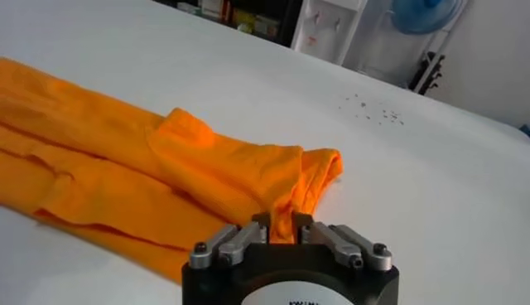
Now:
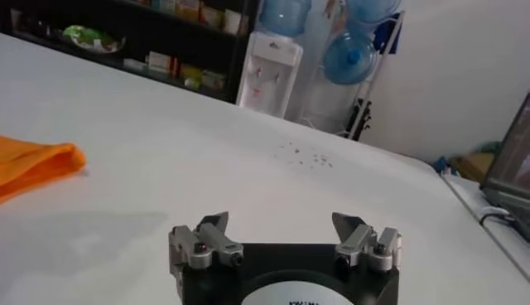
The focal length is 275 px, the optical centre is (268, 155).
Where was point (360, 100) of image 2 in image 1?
[431, 54]
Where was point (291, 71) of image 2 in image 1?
[354, 17]
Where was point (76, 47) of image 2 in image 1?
out of view
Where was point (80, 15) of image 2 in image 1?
out of view
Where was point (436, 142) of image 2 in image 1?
[519, 107]
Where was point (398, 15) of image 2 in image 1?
out of view
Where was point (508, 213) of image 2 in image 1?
out of view
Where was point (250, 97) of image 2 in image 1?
[305, 46]
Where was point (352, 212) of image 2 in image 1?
[427, 179]
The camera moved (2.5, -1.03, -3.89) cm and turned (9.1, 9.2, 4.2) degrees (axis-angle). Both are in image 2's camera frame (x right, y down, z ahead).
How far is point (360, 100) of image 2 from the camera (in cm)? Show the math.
In image 1: (431, 54)
Lens distortion: small
Corrected for the turn = (431, 54) rotated by (-9.1, -9.2, -4.2) degrees = (365, 98)
Disparity in x = 365 - 360 = 5 px, too small to triangulate
Depth: about 178.1 cm
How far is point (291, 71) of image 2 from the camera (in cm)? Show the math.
In image 1: (354, 17)
Lens distortion: small
Corrected for the turn = (354, 17) rotated by (-9.1, -9.2, -4.2) degrees = (296, 68)
Disparity in x = 296 - 291 = 5 px, too small to triangulate
Depth: about 149.3 cm
